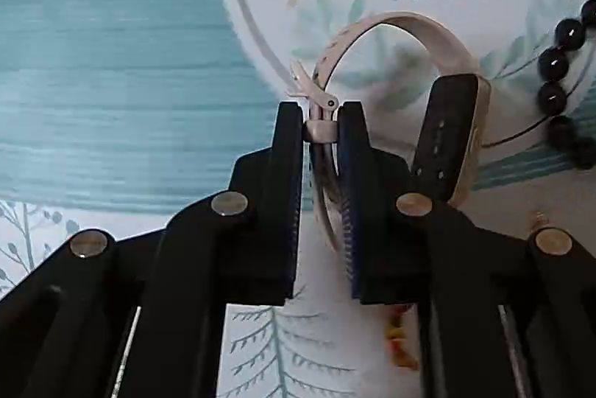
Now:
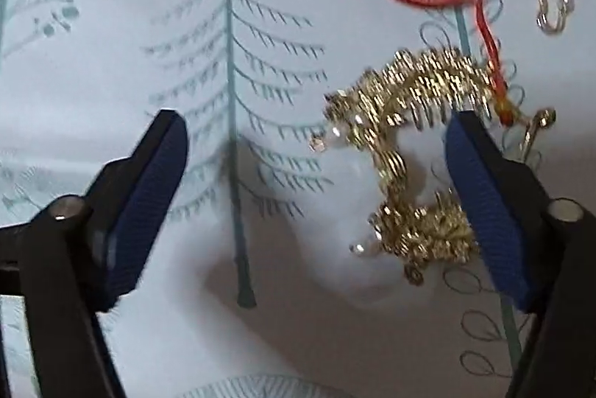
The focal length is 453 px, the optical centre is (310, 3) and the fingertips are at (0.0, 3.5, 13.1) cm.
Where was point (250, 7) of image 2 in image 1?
[303, 388]
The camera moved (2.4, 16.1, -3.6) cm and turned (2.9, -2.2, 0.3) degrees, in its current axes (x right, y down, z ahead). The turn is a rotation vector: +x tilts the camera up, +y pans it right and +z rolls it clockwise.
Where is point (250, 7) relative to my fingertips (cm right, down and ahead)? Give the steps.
In image 1: (303, 388)
Lens distortion: too large to triangulate
Depth ≈ 16.2 cm
Right of the camera = (x − centre x) × depth / focal length = (250 − 310) × 16.2 / 453 = -2.1 cm
Down from the camera = (y − centre y) × depth / focal length = (7 − 3) × 16.2 / 453 = 0.1 cm
Offset = (right, down, depth) − fingertips = (-2.1, 0.1, 16.2) − (0.0, 3.5, 13.1) = (-2.1, -3.4, 3.1) cm
If I closed now, would that point be between the fingertips? no
